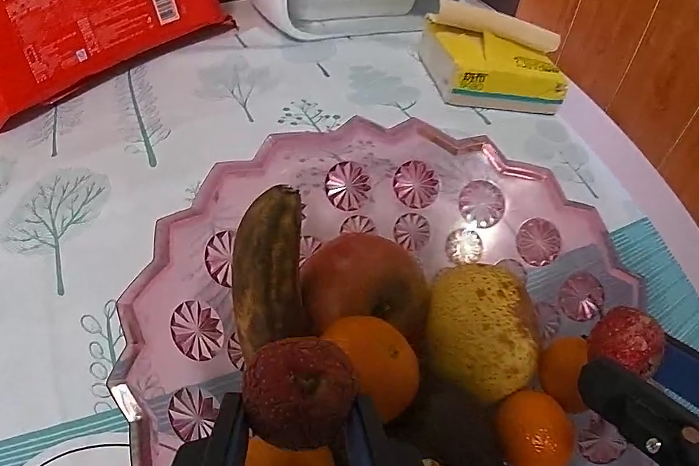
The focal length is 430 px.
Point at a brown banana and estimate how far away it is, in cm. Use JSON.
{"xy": [266, 258], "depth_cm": 18.0}
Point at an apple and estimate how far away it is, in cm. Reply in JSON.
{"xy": [364, 279], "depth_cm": 19.5}
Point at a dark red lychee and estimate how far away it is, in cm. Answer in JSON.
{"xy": [297, 391], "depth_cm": 10.5}
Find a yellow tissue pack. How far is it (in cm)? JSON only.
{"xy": [497, 69], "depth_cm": 32.4}
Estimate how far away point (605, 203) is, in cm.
30.9
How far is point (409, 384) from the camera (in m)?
0.164
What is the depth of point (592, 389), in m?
0.116
